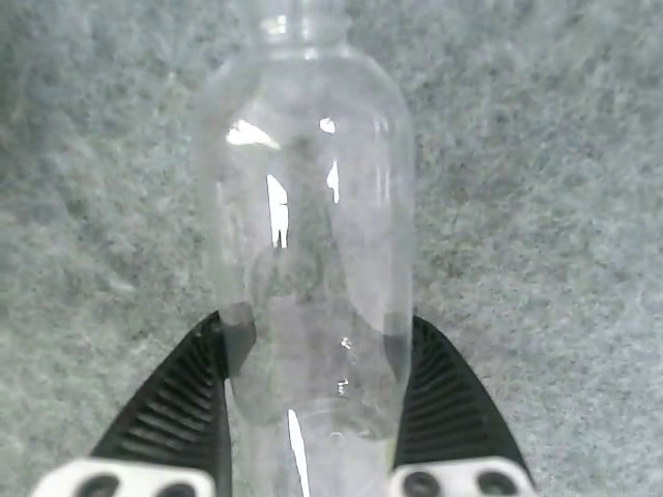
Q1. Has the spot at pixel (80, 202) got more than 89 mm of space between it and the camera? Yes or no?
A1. Yes.

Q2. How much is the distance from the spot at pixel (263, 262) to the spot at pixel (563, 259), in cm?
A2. 7.9 cm.

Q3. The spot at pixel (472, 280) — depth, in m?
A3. 0.127 m.

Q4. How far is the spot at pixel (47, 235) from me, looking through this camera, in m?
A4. 0.116 m.

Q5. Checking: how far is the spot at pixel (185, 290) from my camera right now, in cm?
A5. 12.4 cm.

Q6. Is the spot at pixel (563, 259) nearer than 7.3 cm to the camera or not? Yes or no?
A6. No.

